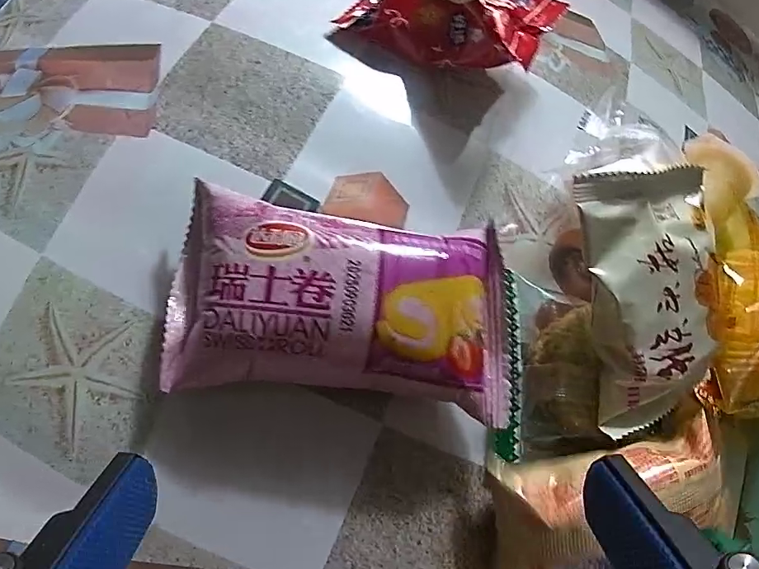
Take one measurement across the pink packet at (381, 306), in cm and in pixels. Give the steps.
Actual size ≈ 10.4 cm
Edges: (172, 284), (503, 320)
Apparent size = √((503 - 172)² + (320 - 284)²) = 333 px
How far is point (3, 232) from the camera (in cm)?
14.9
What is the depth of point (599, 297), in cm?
15.1
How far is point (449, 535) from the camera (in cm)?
16.1
